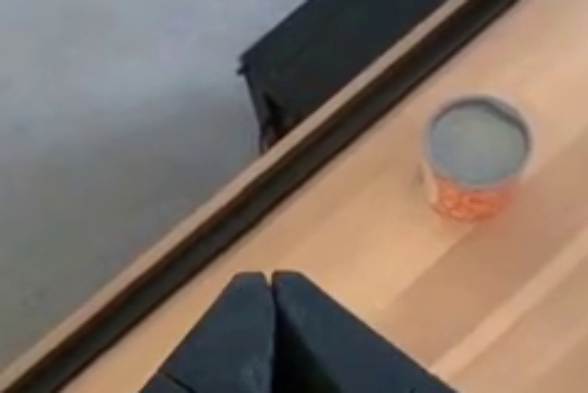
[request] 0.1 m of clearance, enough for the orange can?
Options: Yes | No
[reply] Yes
